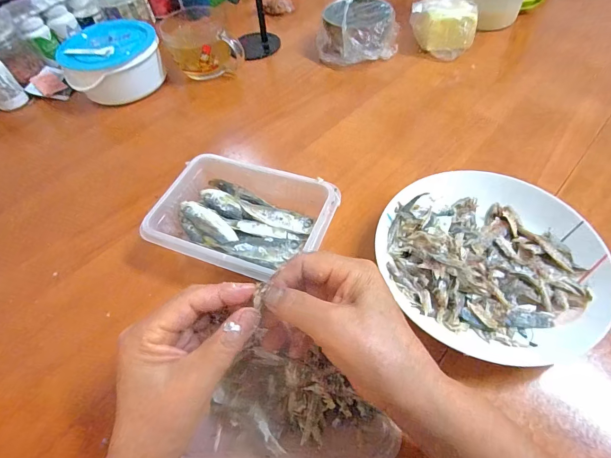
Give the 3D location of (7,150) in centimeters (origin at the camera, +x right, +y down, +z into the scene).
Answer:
(-45.9, -12.1, 53.8)

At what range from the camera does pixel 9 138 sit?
0.56 meters

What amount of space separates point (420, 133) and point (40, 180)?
1.732ft

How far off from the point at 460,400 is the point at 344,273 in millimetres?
98

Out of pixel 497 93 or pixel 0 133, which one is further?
pixel 0 133

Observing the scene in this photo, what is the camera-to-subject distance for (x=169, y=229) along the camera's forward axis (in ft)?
1.26

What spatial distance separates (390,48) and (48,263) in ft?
1.93

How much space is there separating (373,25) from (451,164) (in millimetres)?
283

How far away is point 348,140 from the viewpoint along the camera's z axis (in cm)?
47.7

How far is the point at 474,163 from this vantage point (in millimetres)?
434

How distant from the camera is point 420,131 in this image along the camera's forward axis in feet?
1.55

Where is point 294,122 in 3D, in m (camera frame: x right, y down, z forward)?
(-0.015, -0.159, 0.510)

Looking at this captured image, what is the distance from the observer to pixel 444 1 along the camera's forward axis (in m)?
0.55

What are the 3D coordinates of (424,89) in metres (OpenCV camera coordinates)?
(0.187, -0.219, 0.534)

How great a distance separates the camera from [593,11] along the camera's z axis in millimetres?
625

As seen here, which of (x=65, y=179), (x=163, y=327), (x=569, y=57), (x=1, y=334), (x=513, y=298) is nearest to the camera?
(x=163, y=327)

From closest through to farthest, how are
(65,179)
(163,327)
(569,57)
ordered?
1. (163,327)
2. (65,179)
3. (569,57)

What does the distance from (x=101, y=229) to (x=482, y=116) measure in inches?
20.69

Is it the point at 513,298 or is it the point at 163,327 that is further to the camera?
the point at 513,298

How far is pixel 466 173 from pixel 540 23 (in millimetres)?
464

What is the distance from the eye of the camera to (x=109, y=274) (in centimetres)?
38.6

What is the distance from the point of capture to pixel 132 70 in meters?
0.55

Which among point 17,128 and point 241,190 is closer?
point 241,190
